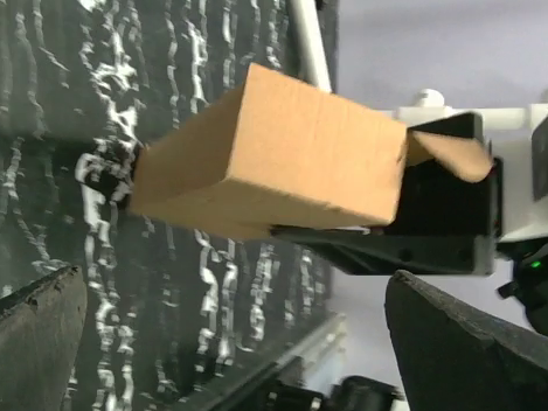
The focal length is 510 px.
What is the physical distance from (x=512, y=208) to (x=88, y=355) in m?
0.296

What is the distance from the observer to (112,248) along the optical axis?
14.85 inches

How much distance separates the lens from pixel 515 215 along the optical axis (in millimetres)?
280

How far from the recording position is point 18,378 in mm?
101

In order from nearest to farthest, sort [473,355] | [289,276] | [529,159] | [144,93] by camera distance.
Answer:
1. [473,355]
2. [529,159]
3. [144,93]
4. [289,276]

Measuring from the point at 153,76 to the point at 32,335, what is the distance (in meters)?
0.336

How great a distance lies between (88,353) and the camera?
0.357 m

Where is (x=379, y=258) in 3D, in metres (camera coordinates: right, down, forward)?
(0.060, 0.031, 0.294)

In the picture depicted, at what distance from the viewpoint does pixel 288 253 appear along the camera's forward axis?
2.310 ft

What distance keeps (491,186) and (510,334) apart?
7.91 inches

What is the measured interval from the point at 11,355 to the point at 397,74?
0.756 metres

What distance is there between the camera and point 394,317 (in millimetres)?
144

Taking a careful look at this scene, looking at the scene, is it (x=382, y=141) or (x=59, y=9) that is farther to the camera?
(x=59, y=9)

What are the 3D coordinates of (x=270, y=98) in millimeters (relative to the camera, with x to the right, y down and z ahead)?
(-2, -48, 228)

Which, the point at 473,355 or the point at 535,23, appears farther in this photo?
the point at 535,23

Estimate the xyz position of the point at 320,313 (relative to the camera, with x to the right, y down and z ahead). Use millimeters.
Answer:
(72, 169, 792)

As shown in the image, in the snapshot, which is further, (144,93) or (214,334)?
(214,334)

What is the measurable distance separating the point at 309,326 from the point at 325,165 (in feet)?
1.758

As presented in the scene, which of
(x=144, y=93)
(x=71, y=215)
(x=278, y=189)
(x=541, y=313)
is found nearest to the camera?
(x=278, y=189)

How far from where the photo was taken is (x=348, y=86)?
0.804 m

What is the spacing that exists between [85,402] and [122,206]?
148 millimetres

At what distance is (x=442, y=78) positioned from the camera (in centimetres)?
75.8

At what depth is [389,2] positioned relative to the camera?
773 millimetres
